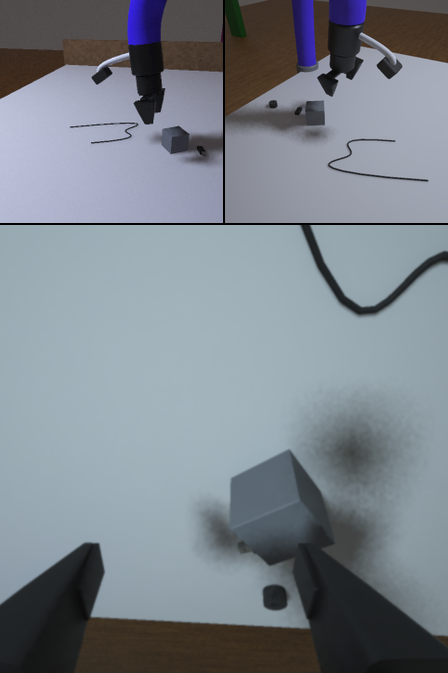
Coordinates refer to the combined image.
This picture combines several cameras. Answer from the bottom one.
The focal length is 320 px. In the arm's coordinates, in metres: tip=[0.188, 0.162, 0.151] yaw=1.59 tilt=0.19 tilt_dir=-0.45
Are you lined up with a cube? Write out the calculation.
Cube: pixel (278, 509)
Going straight down, the gripper lands at: (213, 426)
Gap right in the picture ≈ 0.043 m
Gap up in the picture ≈ -0.023 m
Picture right, in the arm's axes = (cos(yaw), sin(yaw)) = (cos(1.59), sin(1.59)) = (-0.019, 1.000)
Picture up, in the arm's axes = (-sin(yaw), cos(yaw)) = (-1.000, -0.019)
Move = gap right * picture right + gap up * picture up = 0.043 * (-0.019, 1.000) + (-0.023) * (-1.000, -0.019) = (0.022, 0.043) m
New position = tip + move = (0.188, 0.162) + (0.022, 0.043) = (0.210, 0.205) m
Distance to move = sqrt(0.022^2 + 0.043^2) = 0.048 m
Lined up (within 0.02 m)? 0.048 >= 0.02, so no
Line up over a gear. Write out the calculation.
Gear: pixel (275, 597)
Going straight down, the gripper lands at: (213, 426)
Gap right in the picture ≈ 0.068 m
Gap up in the picture ≈ -0.188 m
Picture right, in the arm's axes = (cos(yaw), sin(yaw)) = (cos(1.59), sin(1.59)) = (-0.019, 1.000)
Picture up, in the arm's axes = (-sin(yaw), cos(yaw)) = (-1.000, -0.019)
Move = gap right * picture right + gap up * picture up = 0.068 * (-0.019, 1.000) + (-0.188) * (-1.000, -0.019) = (0.187, 0.072) m
New position = tip + move = (0.188, 0.162) + (0.187, 0.072) = (0.375, 0.234) m
Distance to move = sqrt(0.187^2 + 0.072^2) = 0.200 m
Already lined up (within 0.02 m)? 0.200 >= 0.02, so no
